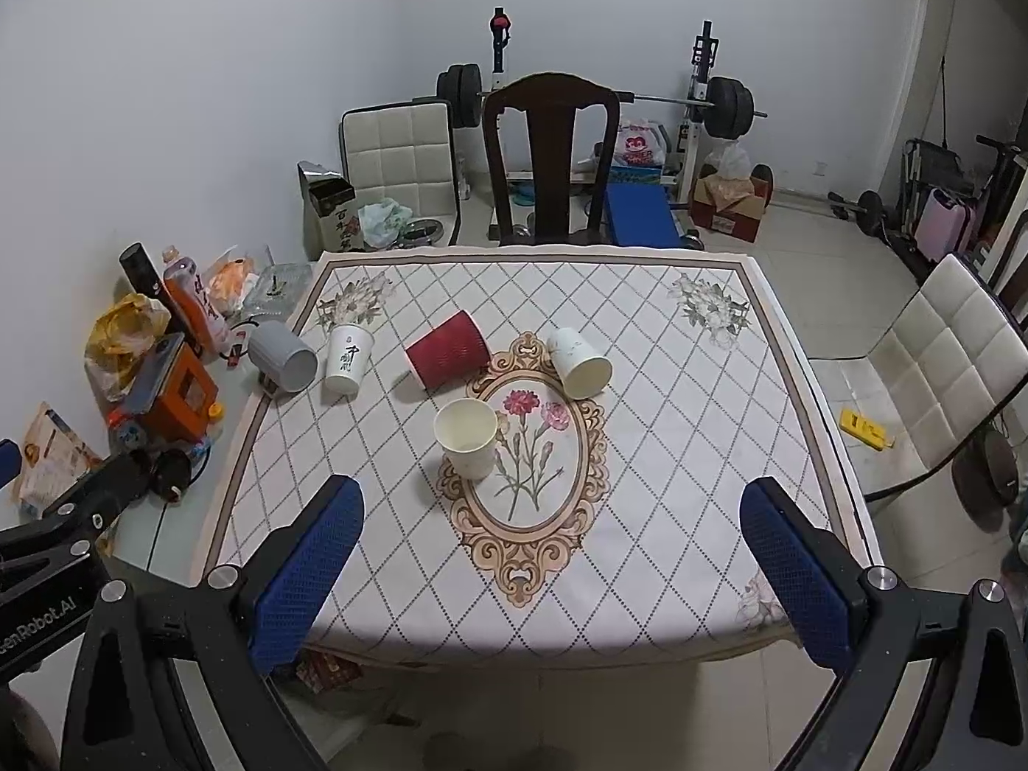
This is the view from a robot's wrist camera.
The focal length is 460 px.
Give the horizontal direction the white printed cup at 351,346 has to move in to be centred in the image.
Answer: Right
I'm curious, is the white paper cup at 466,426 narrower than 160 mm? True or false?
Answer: True
